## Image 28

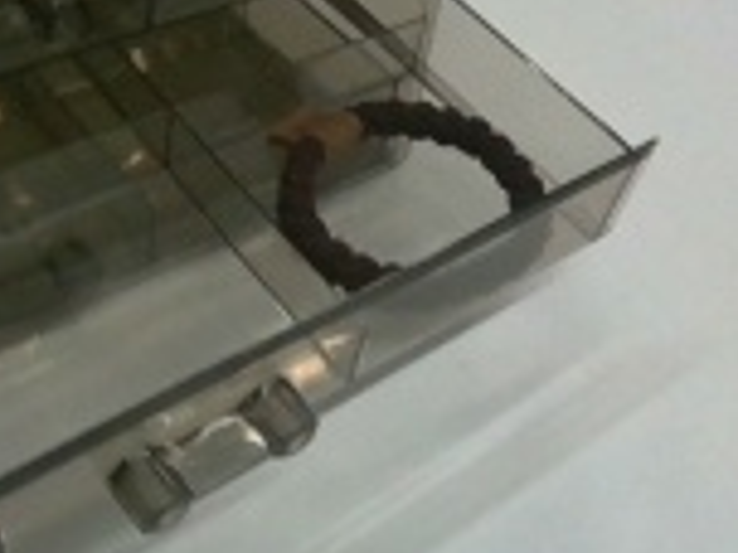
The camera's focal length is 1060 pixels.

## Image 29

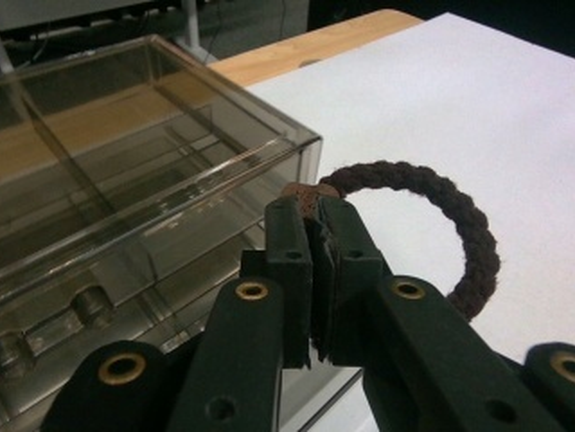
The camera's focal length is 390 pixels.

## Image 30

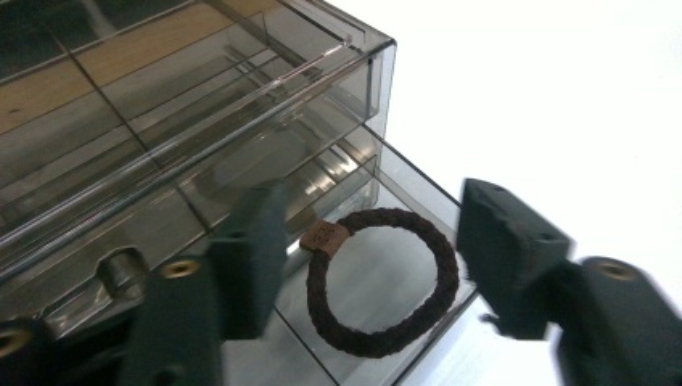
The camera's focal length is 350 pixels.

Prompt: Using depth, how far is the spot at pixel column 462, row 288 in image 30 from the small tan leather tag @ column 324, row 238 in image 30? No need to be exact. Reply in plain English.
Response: From the spot at pixel column 462, row 288 in image 30 to the small tan leather tag @ column 324, row 238 in image 30 it is 8cm.

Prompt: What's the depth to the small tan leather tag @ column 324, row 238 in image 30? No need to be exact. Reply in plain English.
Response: The camera depth at the small tan leather tag @ column 324, row 238 in image 30 is 14cm.

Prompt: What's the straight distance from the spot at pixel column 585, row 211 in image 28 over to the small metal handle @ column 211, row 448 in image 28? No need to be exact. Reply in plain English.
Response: A straight line from the spot at pixel column 585, row 211 in image 28 to the small metal handle @ column 211, row 448 in image 28 would be 10cm long.

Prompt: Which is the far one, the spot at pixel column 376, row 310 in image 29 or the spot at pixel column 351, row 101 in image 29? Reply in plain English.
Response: Comparing the spot at pixel column 351, row 101 in image 29 and the spot at pixel column 376, row 310 in image 29, the more distant object is the spot at pixel column 351, row 101 in image 29.

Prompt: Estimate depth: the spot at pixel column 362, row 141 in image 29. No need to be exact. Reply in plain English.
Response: The spot at pixel column 362, row 141 in image 29 lies at roughly 34cm from the camera.

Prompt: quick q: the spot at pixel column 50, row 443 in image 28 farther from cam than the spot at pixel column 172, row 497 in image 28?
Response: Yes.

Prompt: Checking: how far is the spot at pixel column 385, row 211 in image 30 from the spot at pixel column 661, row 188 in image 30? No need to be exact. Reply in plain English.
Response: In the real scene, the spot at pixel column 385, row 211 in image 30 and the spot at pixel column 661, row 188 in image 30 are separated by 18cm, point to point.

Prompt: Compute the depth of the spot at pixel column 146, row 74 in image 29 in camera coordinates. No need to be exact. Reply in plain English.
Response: In camera coordinates, the spot at pixel column 146, row 74 in image 29 has a depth of 22cm.

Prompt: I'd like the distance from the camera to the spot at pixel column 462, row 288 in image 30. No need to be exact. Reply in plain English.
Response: The spot at pixel column 462, row 288 in image 30 is at a depth of 17cm.

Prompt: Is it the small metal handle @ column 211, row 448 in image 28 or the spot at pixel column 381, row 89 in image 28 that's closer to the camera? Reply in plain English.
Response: Comparing how far the small metal handle @ column 211, row 448 in image 28 and the spot at pixel column 381, row 89 in image 28 are from the camera, the nearer is the small metal handle @ column 211, row 448 in image 28.

